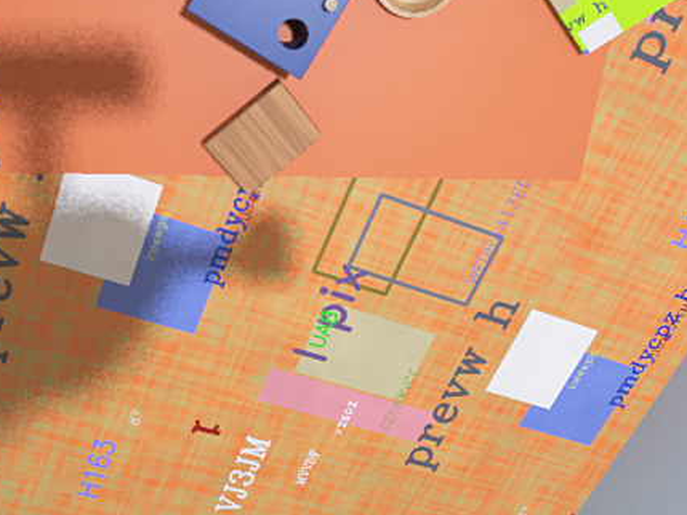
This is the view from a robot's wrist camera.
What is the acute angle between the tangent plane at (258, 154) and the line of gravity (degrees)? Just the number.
90
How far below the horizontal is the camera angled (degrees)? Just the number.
64
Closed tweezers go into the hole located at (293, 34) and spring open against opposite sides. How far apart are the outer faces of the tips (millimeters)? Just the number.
17
